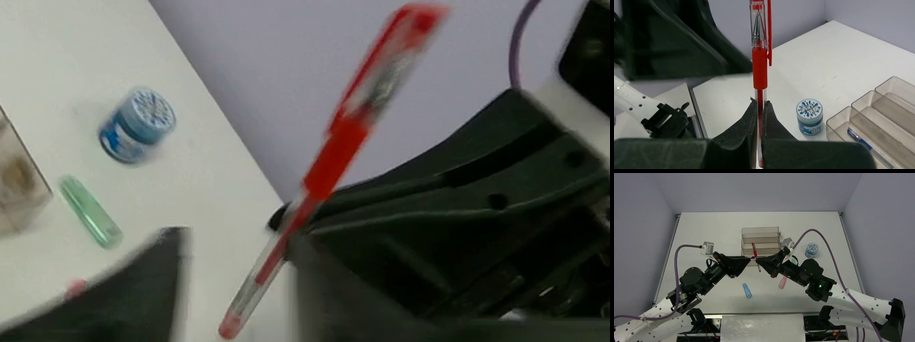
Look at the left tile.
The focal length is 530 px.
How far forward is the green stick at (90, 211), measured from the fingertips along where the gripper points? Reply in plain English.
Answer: Ignoring sideways offset, the green stick at (90, 211) is ahead of the fingertips along the gripper's axis by 0.235 m.
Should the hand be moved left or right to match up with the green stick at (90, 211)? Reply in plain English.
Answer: With the gripper as reference, the green stick at (90, 211) sits to the left.
